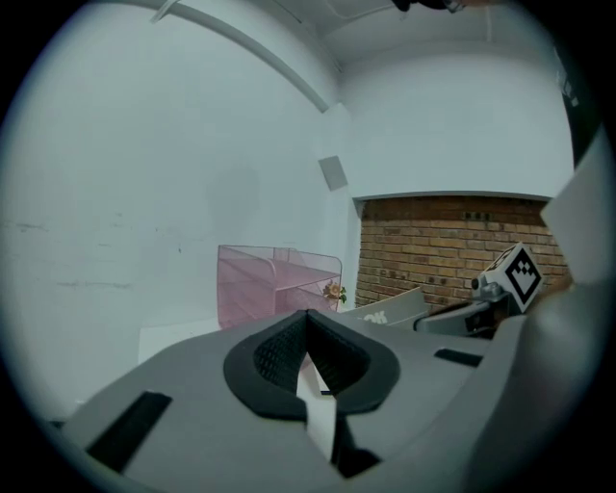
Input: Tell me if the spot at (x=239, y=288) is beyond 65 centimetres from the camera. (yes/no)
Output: No.
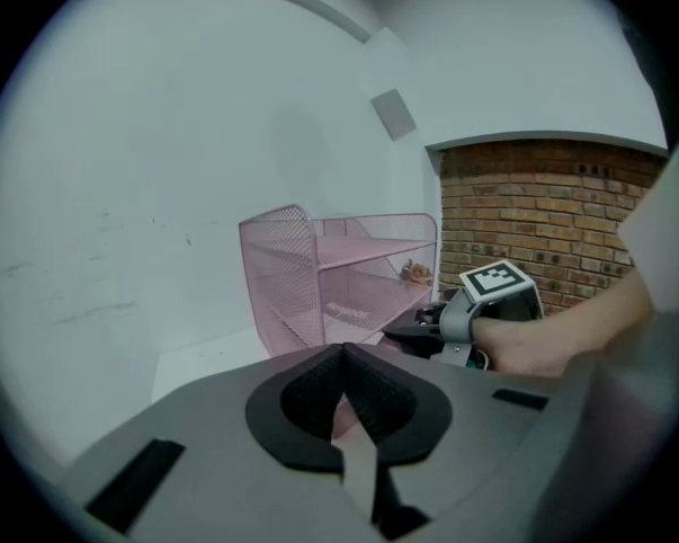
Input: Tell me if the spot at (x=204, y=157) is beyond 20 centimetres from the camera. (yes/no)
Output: Yes.
